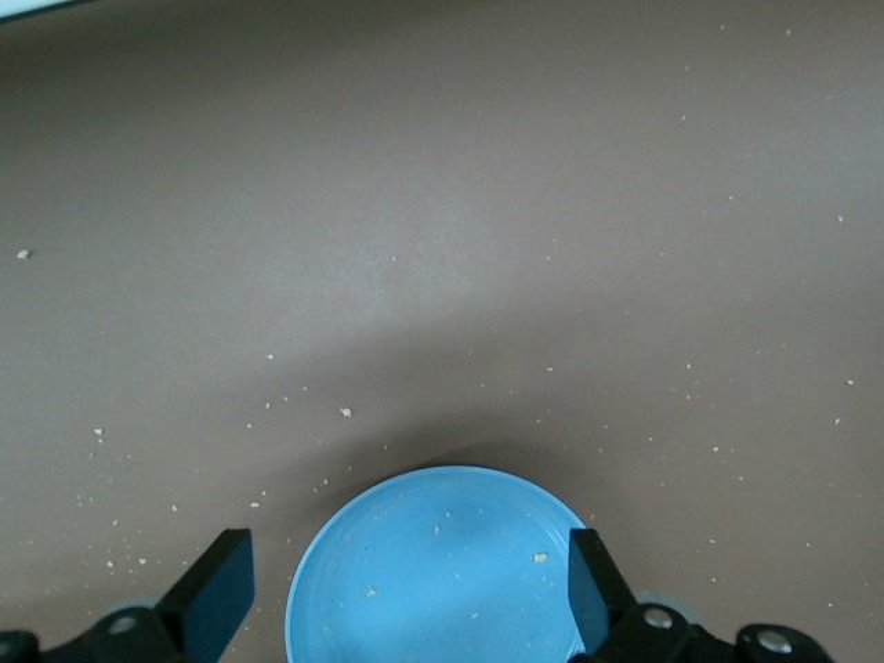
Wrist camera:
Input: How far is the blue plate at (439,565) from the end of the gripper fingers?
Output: Estimated at 18.9 cm.
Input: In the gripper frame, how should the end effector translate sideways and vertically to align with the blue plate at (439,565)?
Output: You'd move 0.6 cm right and 9.6 cm down.
